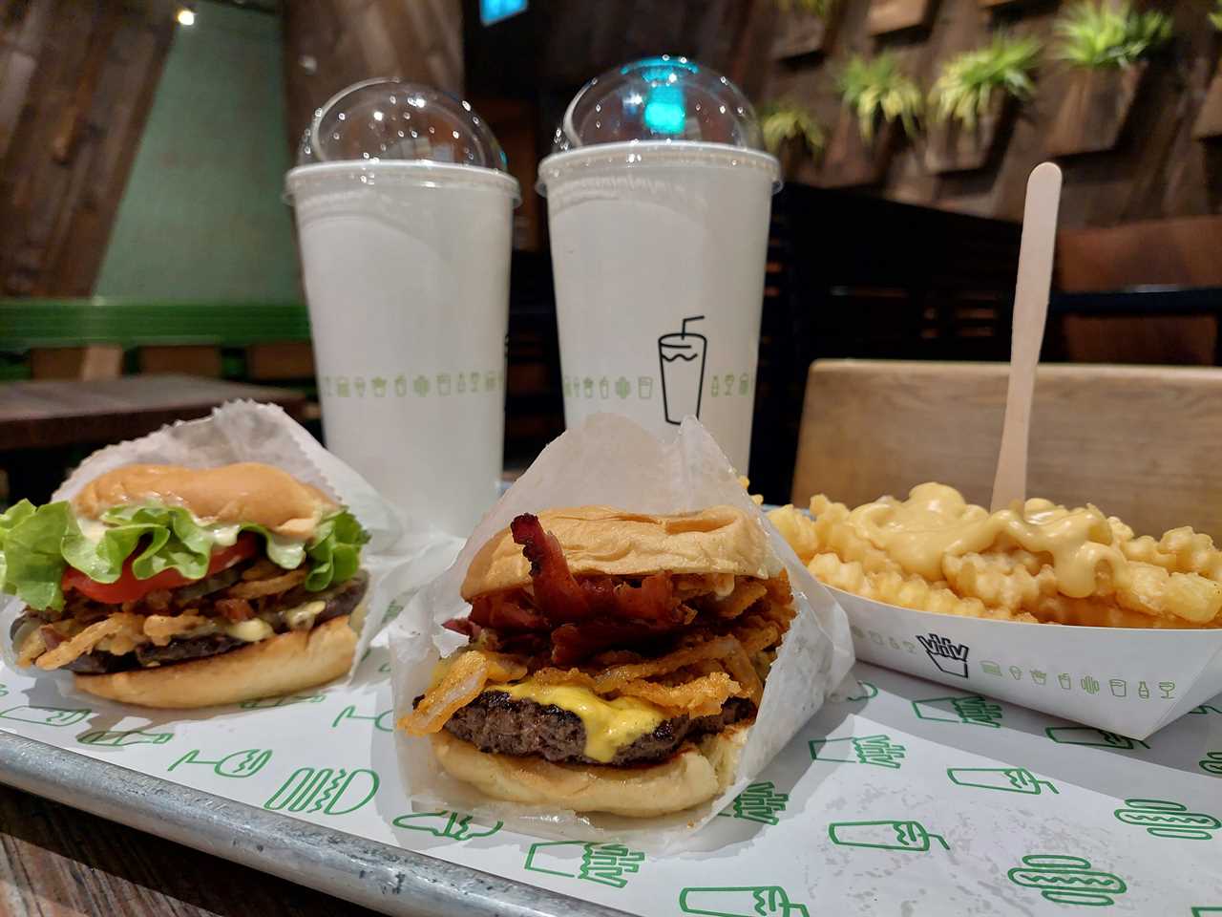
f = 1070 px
Prompt: The burger located at 607,660 is how far from the camera?
Response: About 12.1 inches

Prompt: Range to the clear dome lid located at 660,108?
Response: About 16.9 inches

Prompt: What's the camera's distance to the bottom bun located at 600,780?
Response: About 11.4 inches

Prompt: depth from camera for the beef patty located at 210,642
Response: About 14.4 inches

Prompt: Compute the depth of the plastic cup located at 409,293 in camera coordinates.
Response: About 17.5 inches

Prompt: I'm checking: the spot at pixel 1113,394 further than 10 inches from the camera? Return a boolean.
Response: True

Prompt: Please compute the straight-line distance between the plastic cup located at 409,293 and the bottom bun located at 600,780.
Response: About 9.2 inches

